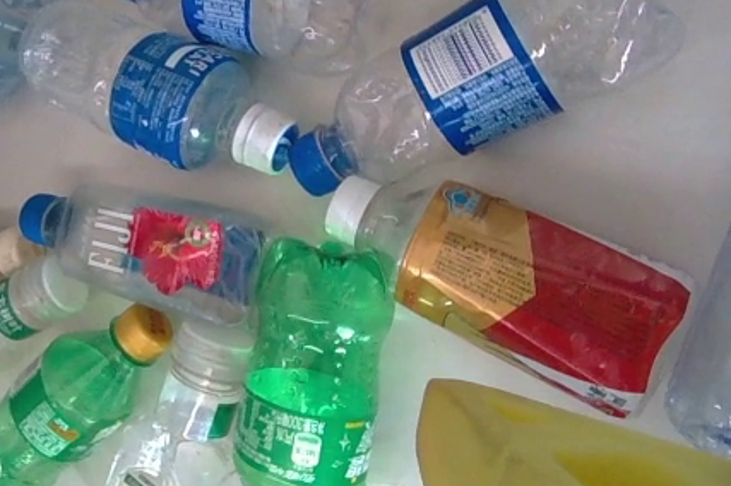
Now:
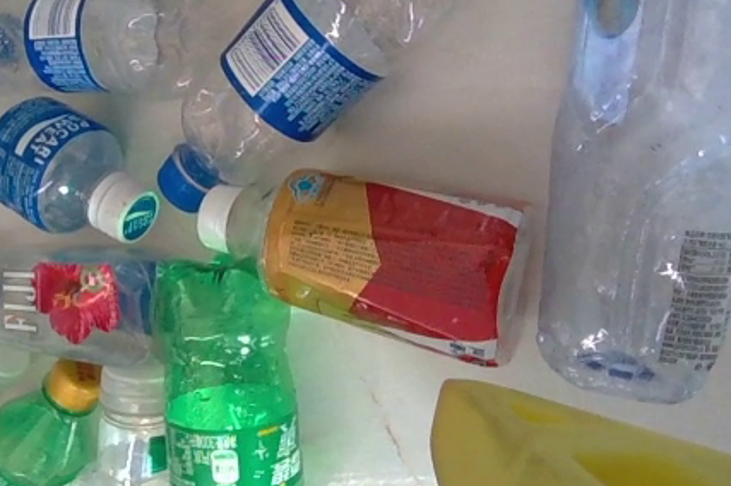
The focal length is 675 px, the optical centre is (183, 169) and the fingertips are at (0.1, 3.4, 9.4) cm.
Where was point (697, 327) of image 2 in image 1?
out of view
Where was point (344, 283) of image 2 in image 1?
[489, 303]
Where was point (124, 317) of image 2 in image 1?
[223, 279]
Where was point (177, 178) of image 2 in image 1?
[312, 158]
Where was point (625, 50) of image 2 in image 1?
out of view
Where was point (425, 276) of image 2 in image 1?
[582, 316]
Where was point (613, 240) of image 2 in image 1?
out of view
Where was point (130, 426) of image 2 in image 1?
[200, 388]
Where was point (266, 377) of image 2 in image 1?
[362, 372]
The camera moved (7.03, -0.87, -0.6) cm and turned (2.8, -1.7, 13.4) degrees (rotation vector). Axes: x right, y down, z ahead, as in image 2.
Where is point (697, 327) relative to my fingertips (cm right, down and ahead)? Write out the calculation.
In image 1: out of view, so can't triangulate
Depth ≈ 19.6 cm
Right of the camera ≈ 15.1 cm
Down from the camera ≈ 4.7 cm
From the fingertips = (right, down, depth) - fingertips = (15.1, 4.7, 19.6) - (0.1, 3.4, 9.4) = (15.0, 1.3, 10.2) cm
Is that point where the fingertips would close? no
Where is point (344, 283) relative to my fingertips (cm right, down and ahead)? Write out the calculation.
In image 1: (489, 303)
Lens distortion: small
With the camera's turn undone = (489, 303) rotated by (-2.8, 1.7, -13.4) degrees = (543, 261)
Parallax in x = 543 - 344 = 199 px
Pixels from centre = 543 - 183 = 360 px
Depth = (focal length × move right - pixels from centre × move ahead) / parallax = (675 × 7.03 - 360 × (-0.6)) / 199 = (4745.25 - (-216)) / 199 = 4961.25 / 199 = 24.9 cm
Right of the camera = (x - centre x) × depth / focal length = (344 - 183) × 24.9 / 675 = 5.9 cm
Down from the camera = (y - centre y) × depth / focal length = (283 - 169) × 24.9 / 675 = 4.2 cm
From the fingertips = (right, down, depth) - fingertips = (5.9, 4.2, 24.9) - (0.1, 3.4, 9.4) = (5.8, 0.8, 15.5) cm
Is that point where the fingertips would close? no
